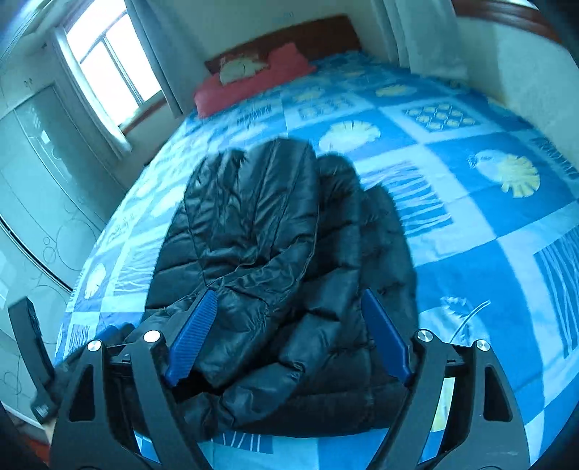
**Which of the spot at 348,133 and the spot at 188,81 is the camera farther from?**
the spot at 188,81

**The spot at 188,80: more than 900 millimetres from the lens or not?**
yes

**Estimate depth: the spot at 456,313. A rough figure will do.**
~162 millimetres

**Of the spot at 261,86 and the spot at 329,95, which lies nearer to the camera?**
the spot at 329,95

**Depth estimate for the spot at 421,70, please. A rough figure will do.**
~446 millimetres

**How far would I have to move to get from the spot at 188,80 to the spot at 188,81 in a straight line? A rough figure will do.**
~16 millimetres

